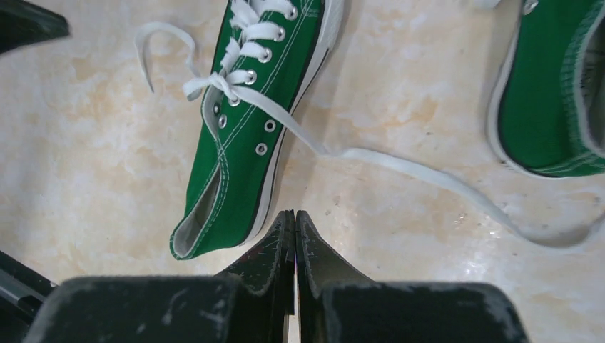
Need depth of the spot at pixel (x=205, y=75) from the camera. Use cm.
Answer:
Around 28.2 centimeters
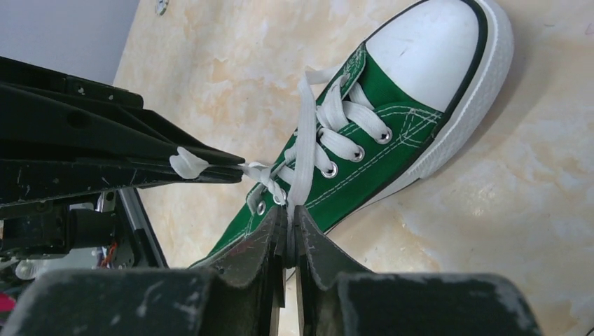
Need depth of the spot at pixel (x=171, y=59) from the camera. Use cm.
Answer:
Around 43.4 centimeters
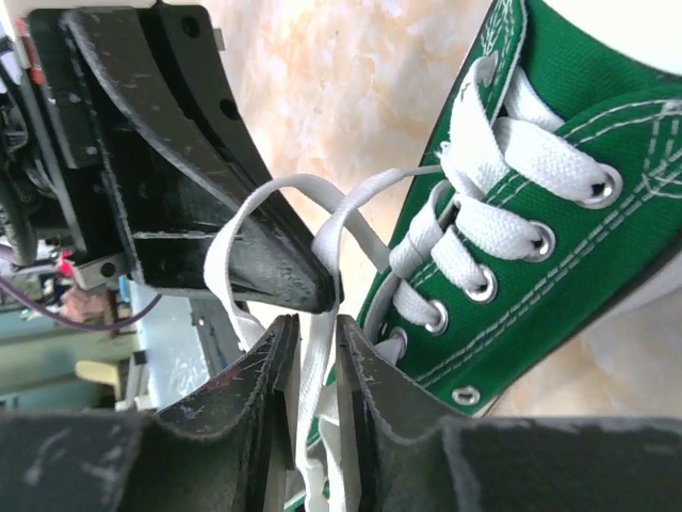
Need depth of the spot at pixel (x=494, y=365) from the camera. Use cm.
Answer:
Around 12.7 centimeters
